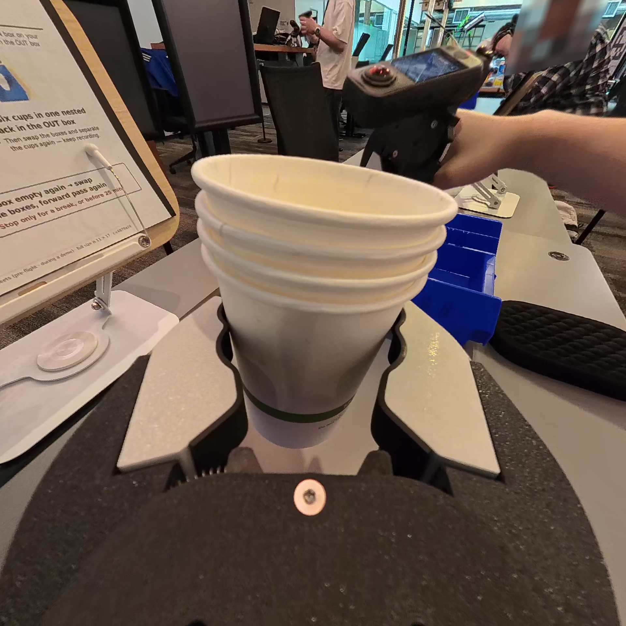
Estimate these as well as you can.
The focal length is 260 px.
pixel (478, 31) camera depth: 429.9 cm
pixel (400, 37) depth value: 478.5 cm
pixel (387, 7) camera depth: 499.9 cm
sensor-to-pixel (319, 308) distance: 7.5 cm
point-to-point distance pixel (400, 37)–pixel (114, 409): 709.9 cm
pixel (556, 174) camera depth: 25.7 cm
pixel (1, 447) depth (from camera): 25.2 cm
